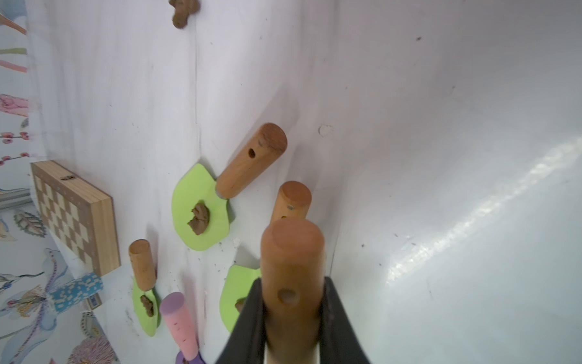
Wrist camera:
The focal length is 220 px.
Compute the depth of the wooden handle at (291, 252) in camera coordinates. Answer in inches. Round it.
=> 3 inches
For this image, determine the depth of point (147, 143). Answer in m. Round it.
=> 0.26 metres
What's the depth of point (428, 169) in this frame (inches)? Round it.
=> 5 inches
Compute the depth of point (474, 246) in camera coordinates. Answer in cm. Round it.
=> 13 centimetres
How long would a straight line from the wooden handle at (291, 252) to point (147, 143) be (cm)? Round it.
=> 26 centimetres
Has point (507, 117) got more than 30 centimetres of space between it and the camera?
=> nope
